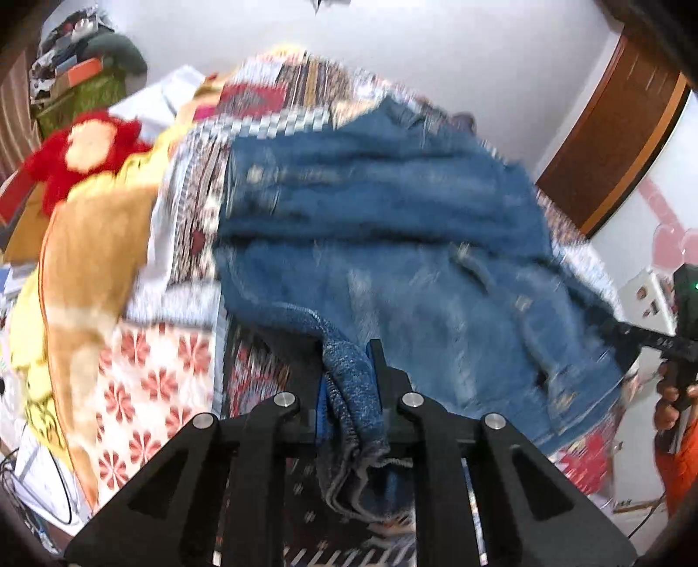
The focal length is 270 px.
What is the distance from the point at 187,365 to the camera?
0.21m

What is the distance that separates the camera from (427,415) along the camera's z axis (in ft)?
0.23

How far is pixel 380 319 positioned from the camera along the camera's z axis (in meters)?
0.19

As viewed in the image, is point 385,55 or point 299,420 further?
point 385,55

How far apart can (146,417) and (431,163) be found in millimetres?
426

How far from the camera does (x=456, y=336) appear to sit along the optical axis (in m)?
0.18

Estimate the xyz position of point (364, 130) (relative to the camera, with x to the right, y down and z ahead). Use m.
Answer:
(0.020, -0.202, 0.322)

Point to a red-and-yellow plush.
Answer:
[83,153]

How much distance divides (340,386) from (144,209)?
290 mm

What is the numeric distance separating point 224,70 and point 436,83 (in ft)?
3.99

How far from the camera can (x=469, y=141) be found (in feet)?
1.13

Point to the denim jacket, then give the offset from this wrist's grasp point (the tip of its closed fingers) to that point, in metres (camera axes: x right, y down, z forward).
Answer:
[393, 227], offset (0.044, -0.087, 0.133)

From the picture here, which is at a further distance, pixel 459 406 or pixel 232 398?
pixel 232 398

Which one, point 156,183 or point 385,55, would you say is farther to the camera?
point 385,55

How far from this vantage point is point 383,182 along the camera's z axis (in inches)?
11.23

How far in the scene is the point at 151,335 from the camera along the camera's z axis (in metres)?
0.21

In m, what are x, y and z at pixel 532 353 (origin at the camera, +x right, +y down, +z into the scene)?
(0.145, 0.059, 0.172)

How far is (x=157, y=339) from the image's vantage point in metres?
0.21

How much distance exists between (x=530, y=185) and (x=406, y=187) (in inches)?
10.80
